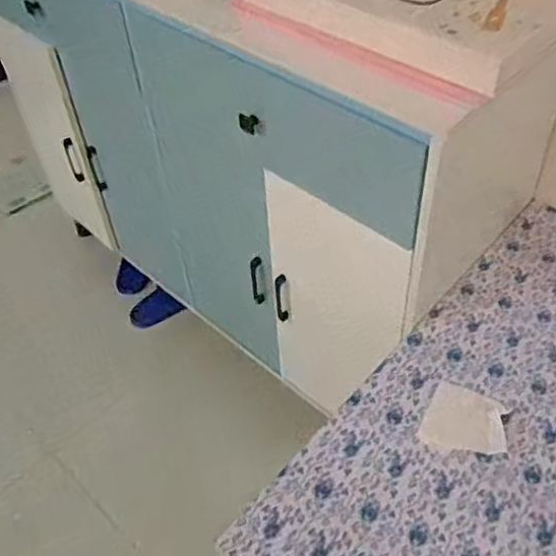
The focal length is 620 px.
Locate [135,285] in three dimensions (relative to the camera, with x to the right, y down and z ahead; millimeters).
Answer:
(-390, 16, 1760)

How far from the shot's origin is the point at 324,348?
1154 mm

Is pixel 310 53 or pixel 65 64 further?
pixel 65 64

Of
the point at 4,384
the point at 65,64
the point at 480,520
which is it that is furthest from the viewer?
the point at 4,384

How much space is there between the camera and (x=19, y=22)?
4.048 ft

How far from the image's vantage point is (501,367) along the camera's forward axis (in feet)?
2.83

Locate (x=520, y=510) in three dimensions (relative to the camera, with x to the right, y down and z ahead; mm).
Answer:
(289, 275, 740)

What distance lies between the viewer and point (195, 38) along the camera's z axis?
2.859ft

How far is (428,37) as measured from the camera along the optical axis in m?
0.71

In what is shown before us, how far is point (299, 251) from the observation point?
1026mm

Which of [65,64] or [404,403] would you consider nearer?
[404,403]

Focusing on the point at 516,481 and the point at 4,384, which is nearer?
the point at 516,481

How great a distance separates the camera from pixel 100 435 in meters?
1.52

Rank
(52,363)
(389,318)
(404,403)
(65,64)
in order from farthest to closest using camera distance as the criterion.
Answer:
1. (52,363)
2. (65,64)
3. (389,318)
4. (404,403)

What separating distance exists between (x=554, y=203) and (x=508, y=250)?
164 millimetres

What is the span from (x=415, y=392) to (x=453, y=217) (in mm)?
305

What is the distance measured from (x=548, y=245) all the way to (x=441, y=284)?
0.21 m

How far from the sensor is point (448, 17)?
2.422 ft

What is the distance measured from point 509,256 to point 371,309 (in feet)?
0.82

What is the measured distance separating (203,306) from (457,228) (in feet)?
2.17

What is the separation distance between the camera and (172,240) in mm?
1374

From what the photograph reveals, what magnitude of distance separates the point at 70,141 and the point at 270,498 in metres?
0.97

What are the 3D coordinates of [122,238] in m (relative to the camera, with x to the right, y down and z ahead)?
(-0.377, -0.100, 1.545)
